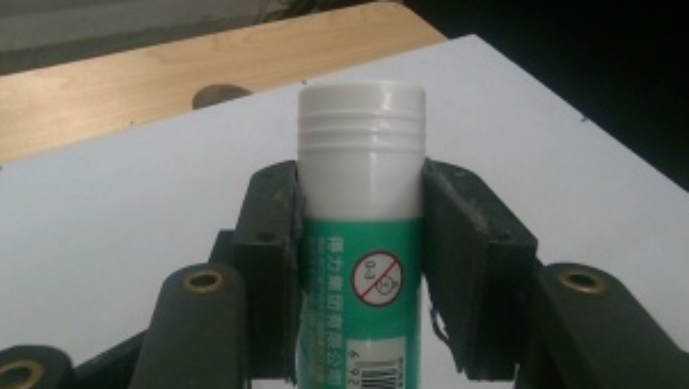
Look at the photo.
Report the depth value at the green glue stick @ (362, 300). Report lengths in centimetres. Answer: 9.0 centimetres.
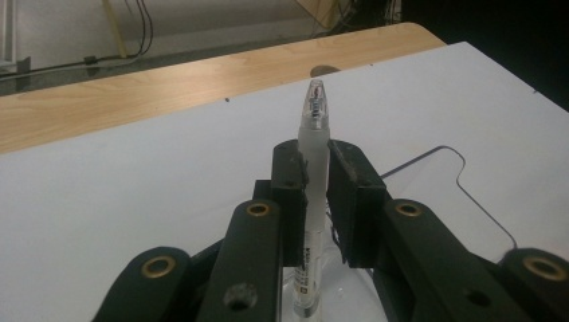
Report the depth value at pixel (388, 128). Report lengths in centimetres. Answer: 31.5 centimetres.
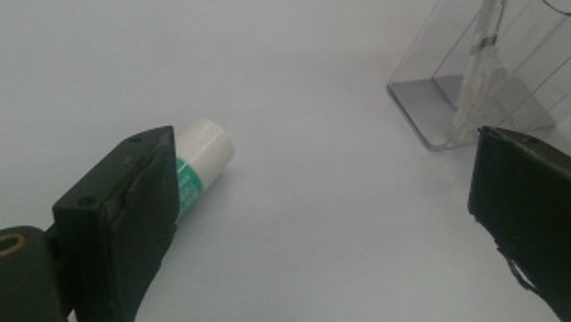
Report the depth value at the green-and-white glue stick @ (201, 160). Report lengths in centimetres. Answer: 17.1 centimetres.
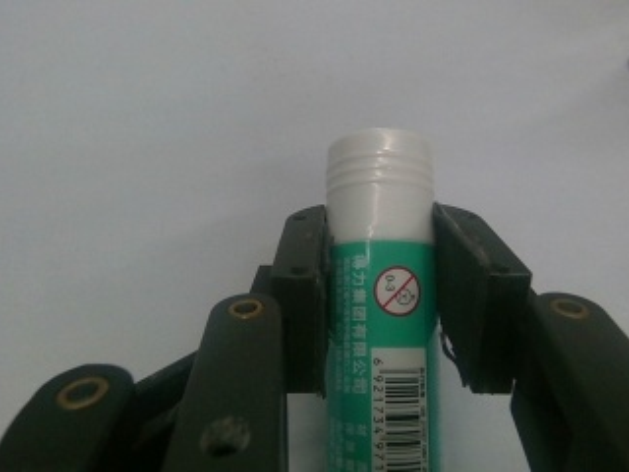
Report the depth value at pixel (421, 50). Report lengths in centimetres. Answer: 16.7 centimetres.
